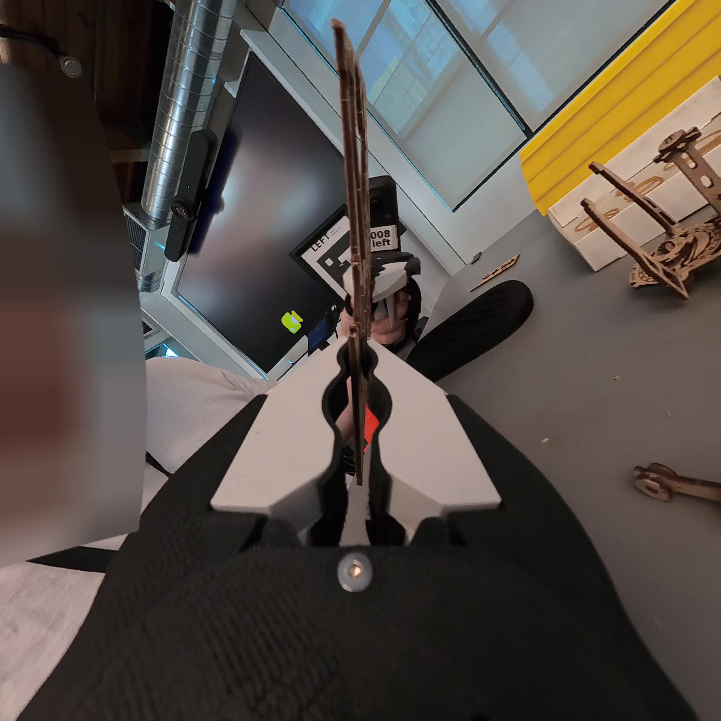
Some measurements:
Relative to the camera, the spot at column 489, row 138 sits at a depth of 91.1 inches.
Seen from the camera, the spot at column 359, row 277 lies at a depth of 5.0 inches.
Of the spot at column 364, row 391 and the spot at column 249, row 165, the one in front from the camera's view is the spot at column 364, row 391.
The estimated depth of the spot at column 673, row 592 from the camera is 3.8 inches.
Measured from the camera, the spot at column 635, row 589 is 4.1 inches away.
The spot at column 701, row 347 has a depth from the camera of 5.9 inches.
